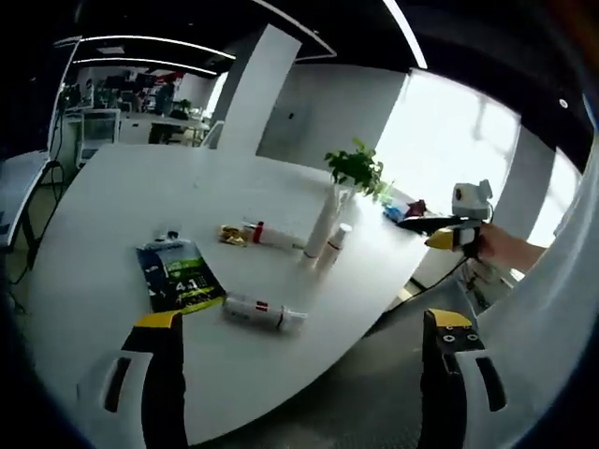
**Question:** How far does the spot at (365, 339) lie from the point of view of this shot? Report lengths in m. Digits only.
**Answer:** 0.297

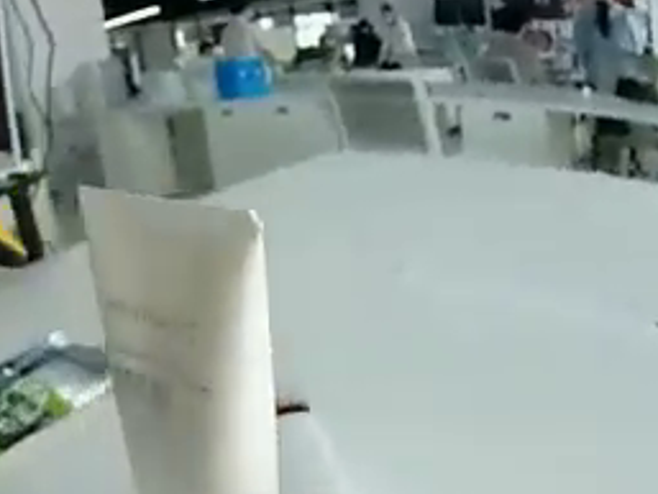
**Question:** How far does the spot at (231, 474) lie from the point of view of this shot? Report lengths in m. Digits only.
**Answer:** 0.114

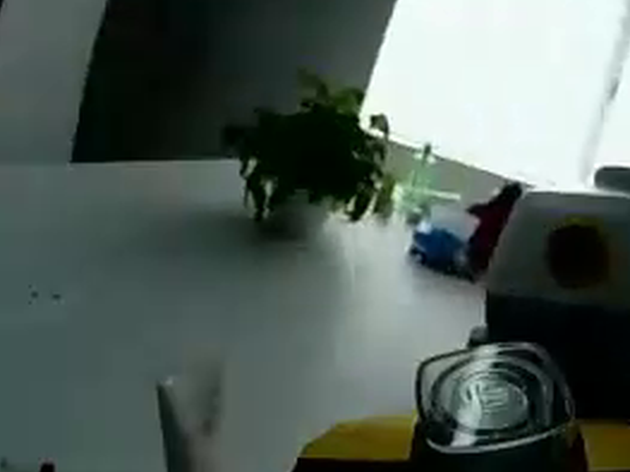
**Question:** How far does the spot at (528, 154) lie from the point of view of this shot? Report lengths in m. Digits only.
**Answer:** 2.306

